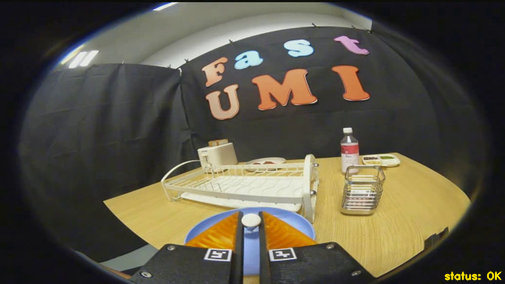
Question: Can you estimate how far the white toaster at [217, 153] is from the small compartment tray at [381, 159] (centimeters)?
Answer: Best guess: 73.5 cm.

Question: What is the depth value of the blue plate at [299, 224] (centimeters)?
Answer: 22.7 cm, roughly.

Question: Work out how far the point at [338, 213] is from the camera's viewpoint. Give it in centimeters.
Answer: That's 28.8 cm.

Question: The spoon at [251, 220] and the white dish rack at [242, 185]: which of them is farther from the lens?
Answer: I think the white dish rack.

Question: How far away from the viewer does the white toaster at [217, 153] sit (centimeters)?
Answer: The white toaster at [217, 153] sits about 74.6 cm away.

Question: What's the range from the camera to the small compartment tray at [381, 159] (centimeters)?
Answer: That's 48.6 cm.

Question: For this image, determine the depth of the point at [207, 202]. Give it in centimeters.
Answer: The camera is 41.1 cm from the point at [207, 202].

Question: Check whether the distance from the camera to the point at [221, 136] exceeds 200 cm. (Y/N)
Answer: N.

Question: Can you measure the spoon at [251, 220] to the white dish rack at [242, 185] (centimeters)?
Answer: roughly 41.6 cm

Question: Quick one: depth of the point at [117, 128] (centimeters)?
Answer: Around 79.8 cm.

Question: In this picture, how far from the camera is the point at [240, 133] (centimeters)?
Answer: That's 101.3 cm.

